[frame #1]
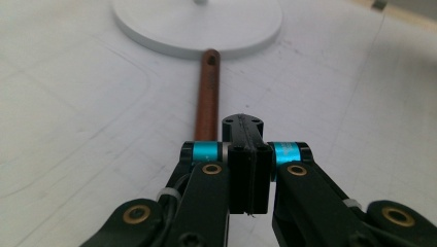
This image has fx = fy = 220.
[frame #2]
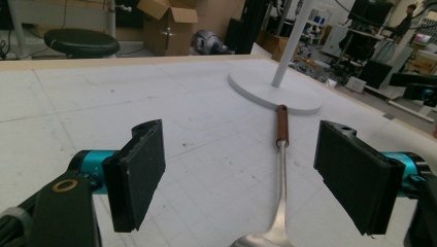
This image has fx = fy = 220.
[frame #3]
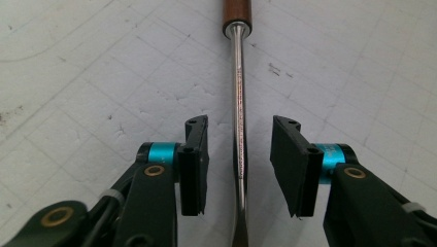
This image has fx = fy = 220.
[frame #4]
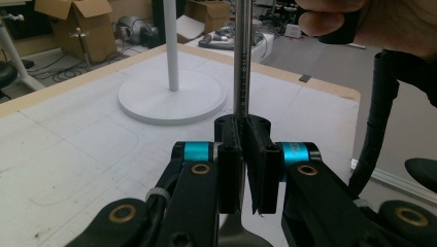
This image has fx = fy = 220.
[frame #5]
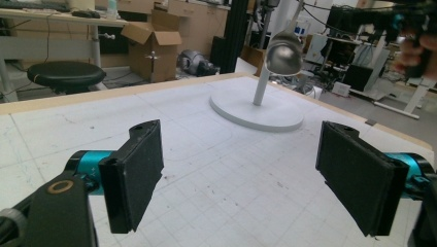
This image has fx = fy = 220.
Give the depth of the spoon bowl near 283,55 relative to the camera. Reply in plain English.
The depth at the spoon bowl near 283,55 is 403 mm.
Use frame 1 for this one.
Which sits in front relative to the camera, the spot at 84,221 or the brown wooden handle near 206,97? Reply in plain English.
From the camera's viewpoint, the closer of the spot at 84,221 and the brown wooden handle near 206,97 is the spot at 84,221.
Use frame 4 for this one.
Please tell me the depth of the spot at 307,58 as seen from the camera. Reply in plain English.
The spot at 307,58 is at a depth of 2517 mm.
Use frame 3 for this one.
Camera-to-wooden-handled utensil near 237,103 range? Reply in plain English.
The wooden-handled utensil near 237,103 appears at a camera distance of 104 mm.
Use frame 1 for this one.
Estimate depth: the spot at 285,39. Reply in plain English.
The camera is separated from the spot at 285,39 by 267 mm.
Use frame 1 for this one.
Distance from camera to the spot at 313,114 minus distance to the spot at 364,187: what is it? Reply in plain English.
Along the optical axis, the spot at 313,114 lies beyond the spot at 364,187 by 38 mm.
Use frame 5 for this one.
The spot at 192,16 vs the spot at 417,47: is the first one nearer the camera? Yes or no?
No
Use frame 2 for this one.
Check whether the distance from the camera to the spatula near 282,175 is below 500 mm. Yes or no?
Yes
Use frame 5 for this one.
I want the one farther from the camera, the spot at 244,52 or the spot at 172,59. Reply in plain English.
Between the spot at 244,52 and the spot at 172,59, the object deeper in the scene is the spot at 244,52.
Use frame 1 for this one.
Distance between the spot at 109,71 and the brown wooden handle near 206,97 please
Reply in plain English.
The distance separating the spot at 109,71 and the brown wooden handle near 206,97 is roughly 97 mm.
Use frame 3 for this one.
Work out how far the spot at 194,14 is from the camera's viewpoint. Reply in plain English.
The range from the camera to the spot at 194,14 is 145 mm.
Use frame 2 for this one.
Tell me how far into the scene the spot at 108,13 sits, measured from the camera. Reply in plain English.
The depth at the spot at 108,13 is 1716 mm.
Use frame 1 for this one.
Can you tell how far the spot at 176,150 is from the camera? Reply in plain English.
The depth at the spot at 176,150 is 163 mm.
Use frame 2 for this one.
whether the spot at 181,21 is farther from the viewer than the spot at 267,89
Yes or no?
Yes
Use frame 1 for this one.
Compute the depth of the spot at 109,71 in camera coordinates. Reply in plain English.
Along the camera's viewing axis, the spot at 109,71 is 203 mm out.
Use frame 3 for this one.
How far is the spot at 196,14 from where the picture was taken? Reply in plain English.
The distance between the lens and the spot at 196,14 is 145 mm.
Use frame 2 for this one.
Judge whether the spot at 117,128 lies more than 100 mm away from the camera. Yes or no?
Yes
